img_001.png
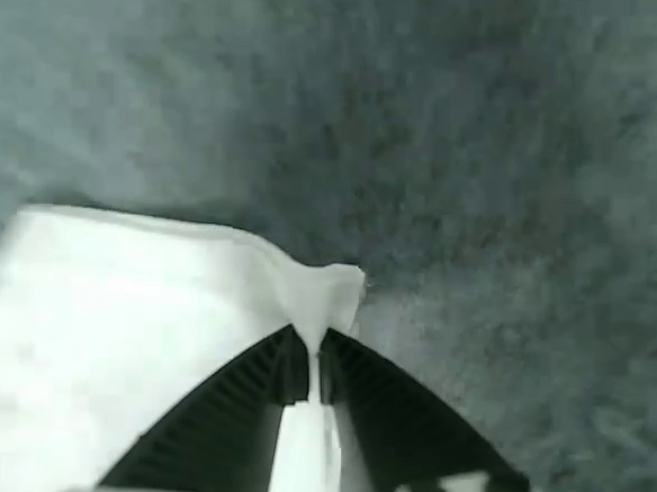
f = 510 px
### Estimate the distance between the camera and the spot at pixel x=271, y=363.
11.6 centimetres.

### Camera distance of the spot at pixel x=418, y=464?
It's 8.4 centimetres away.

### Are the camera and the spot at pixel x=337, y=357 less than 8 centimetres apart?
nope

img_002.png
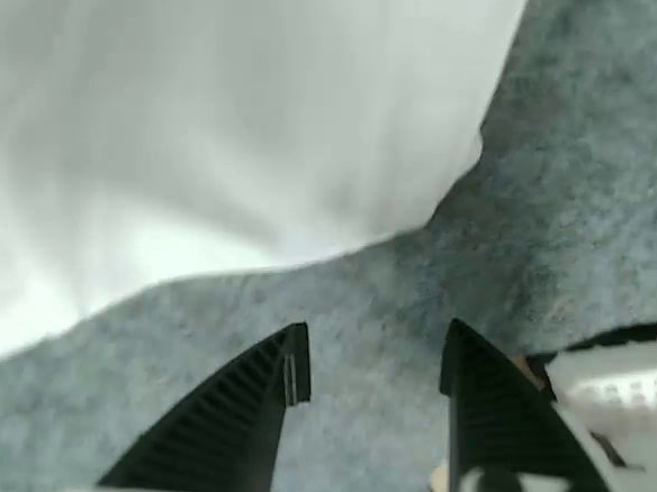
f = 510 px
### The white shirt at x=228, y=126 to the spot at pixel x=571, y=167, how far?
That's roughly 9.7 centimetres.

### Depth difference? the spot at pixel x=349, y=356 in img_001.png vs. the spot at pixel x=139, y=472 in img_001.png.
I'd say 3.8 centimetres.

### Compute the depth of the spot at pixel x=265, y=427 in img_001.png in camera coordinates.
The camera is 9.9 centimetres from the spot at pixel x=265, y=427 in img_001.png.

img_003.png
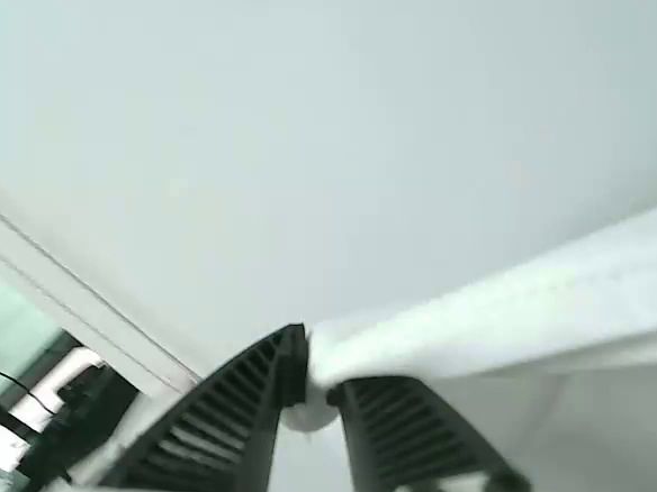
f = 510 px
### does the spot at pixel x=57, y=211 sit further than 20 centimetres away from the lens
yep

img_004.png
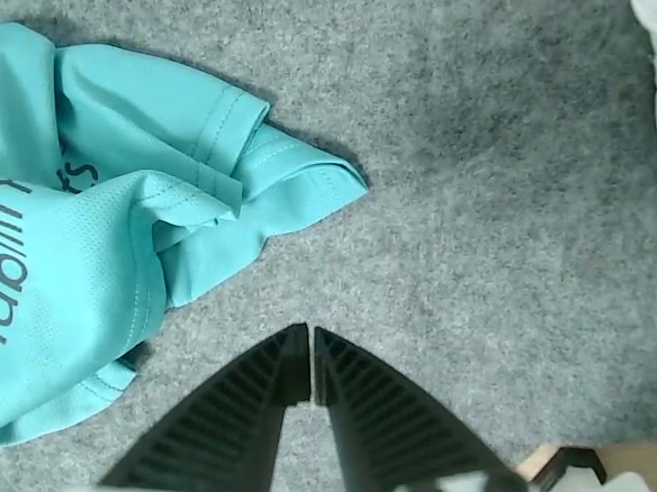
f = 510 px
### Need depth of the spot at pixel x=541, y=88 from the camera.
The depth is 17.1 centimetres.

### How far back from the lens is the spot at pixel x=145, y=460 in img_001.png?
I'd say 8.5 centimetres.

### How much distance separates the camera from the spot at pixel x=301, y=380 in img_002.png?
Close to 12.3 centimetres.

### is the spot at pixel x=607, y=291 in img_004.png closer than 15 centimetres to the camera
nope

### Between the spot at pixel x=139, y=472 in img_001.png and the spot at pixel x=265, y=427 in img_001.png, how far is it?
I'd say 2.5 centimetres.

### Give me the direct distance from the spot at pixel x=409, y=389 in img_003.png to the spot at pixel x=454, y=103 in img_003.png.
Looks like 29.9 centimetres.

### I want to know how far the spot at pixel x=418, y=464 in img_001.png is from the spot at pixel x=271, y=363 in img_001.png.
Looks like 4.3 centimetres.

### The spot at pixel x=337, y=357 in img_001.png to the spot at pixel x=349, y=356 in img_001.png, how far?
About 0.3 centimetres apart.

